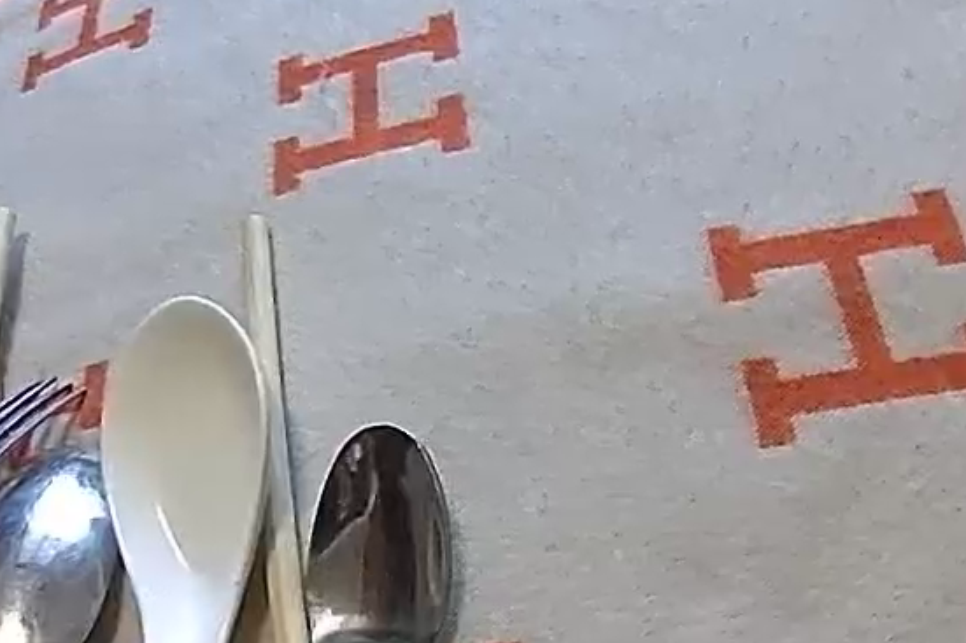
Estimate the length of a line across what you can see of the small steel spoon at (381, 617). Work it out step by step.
True span ≈ 2.4 cm
Opposite edges: (308, 624), (453, 612)
Span in the image = √((453 - 308)² + (624 - 612)²) = 145 px
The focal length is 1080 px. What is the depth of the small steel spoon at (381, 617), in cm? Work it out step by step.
Distance = focal length × true span / span in the image = 1080 × 2.4 / 145 = 17.9 cm
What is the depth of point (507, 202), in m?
0.207
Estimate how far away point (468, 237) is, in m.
0.208
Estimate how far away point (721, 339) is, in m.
0.178
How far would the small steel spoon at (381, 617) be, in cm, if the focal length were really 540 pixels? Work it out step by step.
Distance = focal length × true span / span in the image = 540 × 2.4 / 145 = 8.9 cm
